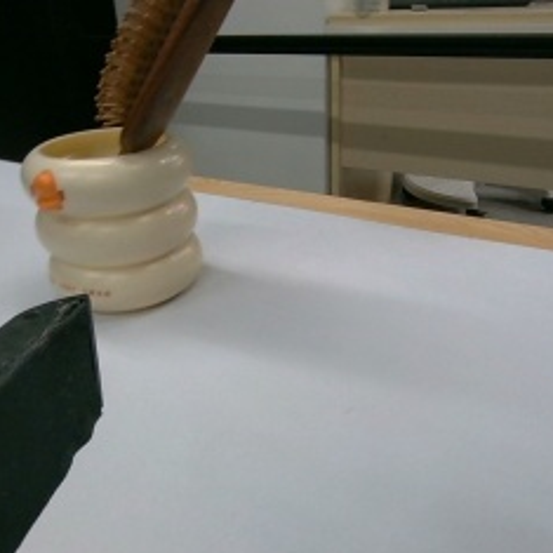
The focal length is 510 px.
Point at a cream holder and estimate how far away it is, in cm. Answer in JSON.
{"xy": [116, 201], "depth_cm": 28.8}
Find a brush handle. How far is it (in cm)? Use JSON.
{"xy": [191, 36], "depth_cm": 25.9}
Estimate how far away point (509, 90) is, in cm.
124.5
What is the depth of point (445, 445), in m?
0.225
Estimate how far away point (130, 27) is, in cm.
25.8
